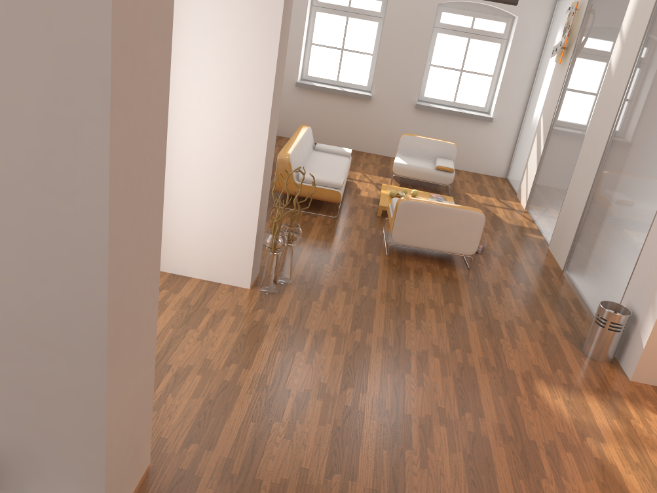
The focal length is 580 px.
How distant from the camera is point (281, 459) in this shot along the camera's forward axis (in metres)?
3.21

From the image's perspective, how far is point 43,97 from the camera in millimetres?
1860

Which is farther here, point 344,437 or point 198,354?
point 198,354

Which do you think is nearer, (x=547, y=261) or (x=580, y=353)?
(x=580, y=353)

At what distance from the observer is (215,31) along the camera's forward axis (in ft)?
13.9

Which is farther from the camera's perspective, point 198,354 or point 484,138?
point 484,138

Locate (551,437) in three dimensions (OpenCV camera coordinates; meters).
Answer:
(1.45, 1.24, 3.77)

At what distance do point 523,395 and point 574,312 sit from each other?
1784mm

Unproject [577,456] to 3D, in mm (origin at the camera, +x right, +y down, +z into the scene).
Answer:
(1558, 1314, 3631)

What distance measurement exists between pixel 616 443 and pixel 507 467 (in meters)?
0.91

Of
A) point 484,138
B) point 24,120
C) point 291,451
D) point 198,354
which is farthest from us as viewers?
point 484,138

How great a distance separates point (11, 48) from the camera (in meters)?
1.81

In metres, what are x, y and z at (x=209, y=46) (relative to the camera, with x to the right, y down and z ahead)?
(-0.87, -1.47, 4.28)

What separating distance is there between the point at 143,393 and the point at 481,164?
28.2 feet

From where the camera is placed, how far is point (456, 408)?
389 centimetres

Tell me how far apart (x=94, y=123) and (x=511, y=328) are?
162 inches

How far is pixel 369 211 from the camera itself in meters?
7.41

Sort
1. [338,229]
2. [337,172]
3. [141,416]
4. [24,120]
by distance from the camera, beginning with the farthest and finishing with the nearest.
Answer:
[337,172]
[338,229]
[141,416]
[24,120]

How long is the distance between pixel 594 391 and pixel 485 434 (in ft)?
3.98

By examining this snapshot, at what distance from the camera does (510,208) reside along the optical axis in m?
8.55

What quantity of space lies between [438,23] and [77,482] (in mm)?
9230

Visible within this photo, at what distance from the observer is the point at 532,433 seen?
3.77 metres

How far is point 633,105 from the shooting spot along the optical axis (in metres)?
5.57
